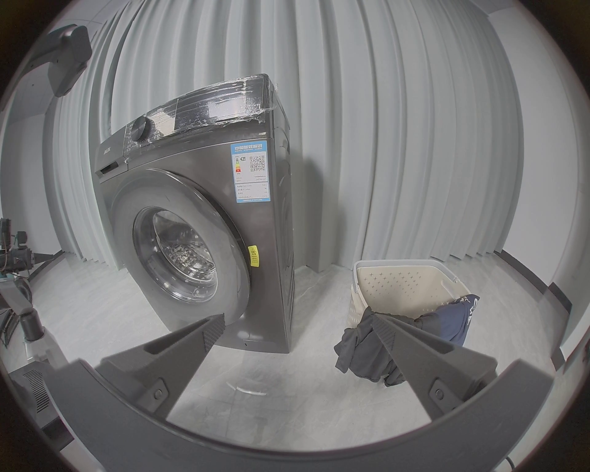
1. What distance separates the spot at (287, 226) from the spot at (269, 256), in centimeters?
~15.8 cm
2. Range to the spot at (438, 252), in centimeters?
~100.6 cm
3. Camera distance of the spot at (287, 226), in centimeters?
~48.0 cm
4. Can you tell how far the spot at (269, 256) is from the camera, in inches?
~13.5 in
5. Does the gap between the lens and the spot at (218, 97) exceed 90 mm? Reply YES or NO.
YES
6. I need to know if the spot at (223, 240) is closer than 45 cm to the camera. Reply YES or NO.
YES
